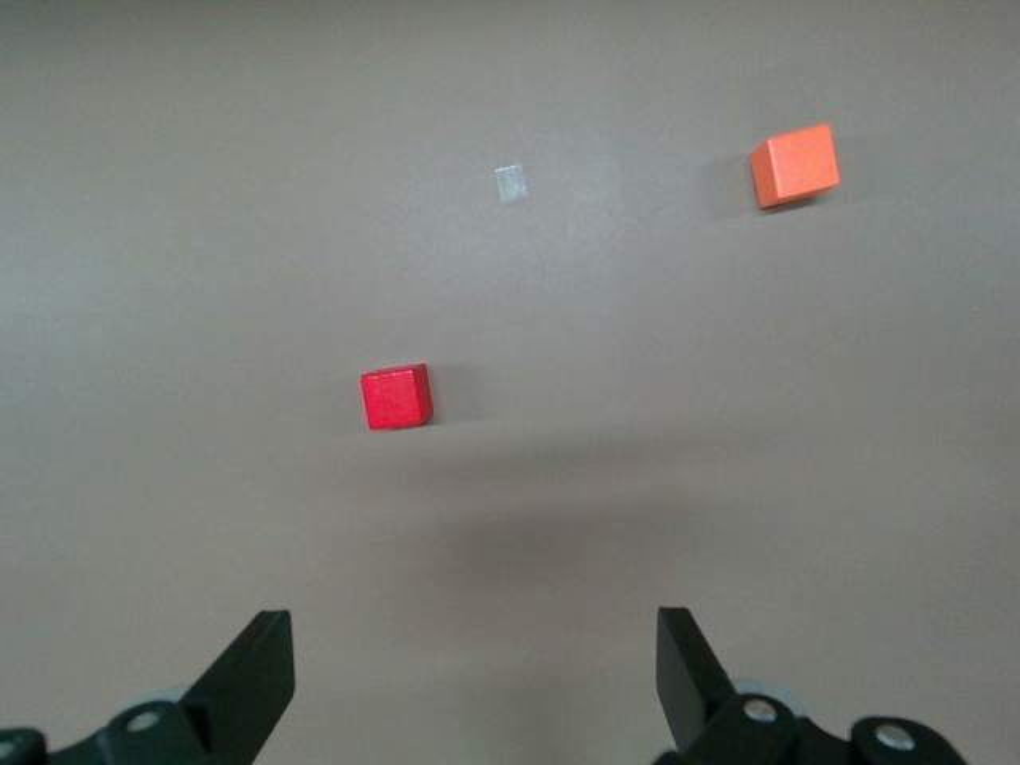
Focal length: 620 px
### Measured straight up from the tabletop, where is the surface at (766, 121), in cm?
0.0

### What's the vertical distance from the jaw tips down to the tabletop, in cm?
40.8

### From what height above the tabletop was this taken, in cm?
56.2

